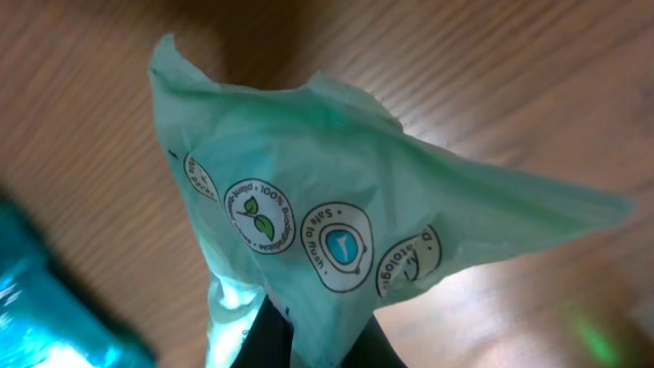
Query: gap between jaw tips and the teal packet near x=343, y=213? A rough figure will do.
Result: The separation between the fingertips and the teal packet near x=343, y=213 measures 4 cm.
